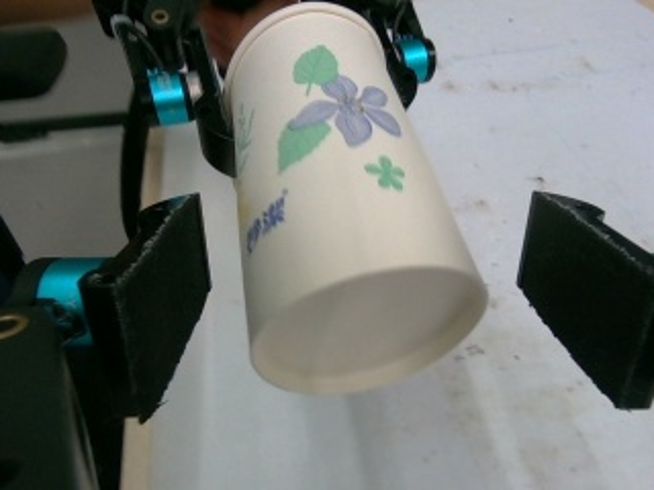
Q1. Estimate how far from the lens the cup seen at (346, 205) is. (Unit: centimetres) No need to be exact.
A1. 9cm.

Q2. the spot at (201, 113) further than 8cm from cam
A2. Yes.

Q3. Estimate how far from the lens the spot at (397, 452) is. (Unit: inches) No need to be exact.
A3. 8in.

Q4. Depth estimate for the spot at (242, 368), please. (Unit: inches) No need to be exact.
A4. 9in.

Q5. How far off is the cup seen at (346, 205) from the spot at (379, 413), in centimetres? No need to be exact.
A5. 15cm.

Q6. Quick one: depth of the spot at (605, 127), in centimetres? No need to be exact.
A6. 34cm.

